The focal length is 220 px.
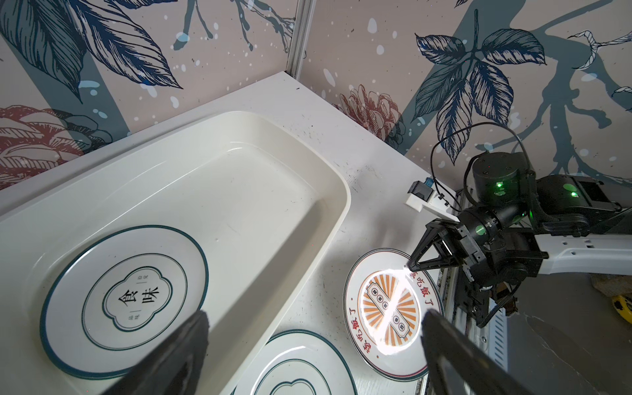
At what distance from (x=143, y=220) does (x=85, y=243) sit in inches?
2.93

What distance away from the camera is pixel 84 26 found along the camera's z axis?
1.127 ft

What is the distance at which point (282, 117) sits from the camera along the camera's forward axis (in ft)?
2.14

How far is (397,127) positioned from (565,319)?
2.047 feet

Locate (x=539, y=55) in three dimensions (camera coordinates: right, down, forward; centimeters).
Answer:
(49.1, -27.8, 48.2)

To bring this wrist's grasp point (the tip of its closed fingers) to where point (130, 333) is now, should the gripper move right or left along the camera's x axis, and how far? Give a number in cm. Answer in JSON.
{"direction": "left", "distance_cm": 23.6}

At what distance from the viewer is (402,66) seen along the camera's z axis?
25.18 inches

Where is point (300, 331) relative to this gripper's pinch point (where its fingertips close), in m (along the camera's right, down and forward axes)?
(-0.021, 0.151, 0.252)

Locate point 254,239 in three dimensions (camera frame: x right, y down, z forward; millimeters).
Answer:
(-113, 82, 420)

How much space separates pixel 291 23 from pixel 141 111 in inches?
20.31

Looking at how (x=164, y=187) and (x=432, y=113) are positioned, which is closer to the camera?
(x=164, y=187)

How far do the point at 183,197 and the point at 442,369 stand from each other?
1.488 ft

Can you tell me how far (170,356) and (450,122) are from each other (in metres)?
0.77

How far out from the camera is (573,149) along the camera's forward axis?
53.9 centimetres

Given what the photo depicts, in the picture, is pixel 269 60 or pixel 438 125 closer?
pixel 438 125

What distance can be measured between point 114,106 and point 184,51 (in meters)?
0.18

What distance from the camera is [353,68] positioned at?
0.72 metres

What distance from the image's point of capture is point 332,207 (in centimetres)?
47.8

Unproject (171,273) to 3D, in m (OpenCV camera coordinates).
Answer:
(-0.218, 0.115, 0.337)

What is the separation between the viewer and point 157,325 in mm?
298

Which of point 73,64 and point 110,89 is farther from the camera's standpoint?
point 110,89

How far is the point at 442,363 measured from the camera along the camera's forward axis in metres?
0.08

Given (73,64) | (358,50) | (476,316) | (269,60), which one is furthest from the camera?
(269,60)

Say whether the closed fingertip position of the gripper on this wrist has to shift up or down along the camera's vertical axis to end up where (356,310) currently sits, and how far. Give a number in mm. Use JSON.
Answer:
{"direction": "down", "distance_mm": 127}

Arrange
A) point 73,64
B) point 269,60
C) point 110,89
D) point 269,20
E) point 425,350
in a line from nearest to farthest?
point 425,350 < point 73,64 < point 110,89 < point 269,20 < point 269,60

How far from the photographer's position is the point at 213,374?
0.982ft

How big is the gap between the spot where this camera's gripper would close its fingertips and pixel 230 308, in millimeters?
309
